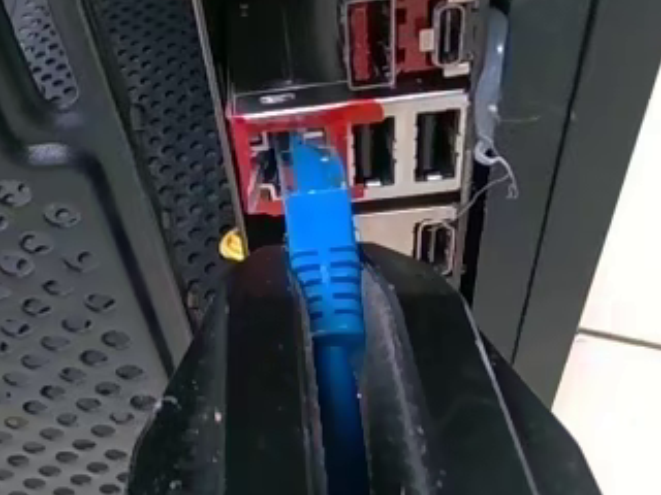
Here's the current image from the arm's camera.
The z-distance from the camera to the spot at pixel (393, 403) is 72 mm.
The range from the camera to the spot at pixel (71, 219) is 109 mm.
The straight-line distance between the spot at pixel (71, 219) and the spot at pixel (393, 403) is 58 mm.
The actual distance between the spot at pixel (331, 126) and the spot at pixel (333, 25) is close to 15 mm.
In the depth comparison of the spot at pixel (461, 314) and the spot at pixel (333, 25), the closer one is the spot at pixel (461, 314).
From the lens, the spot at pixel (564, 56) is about 97 mm away.
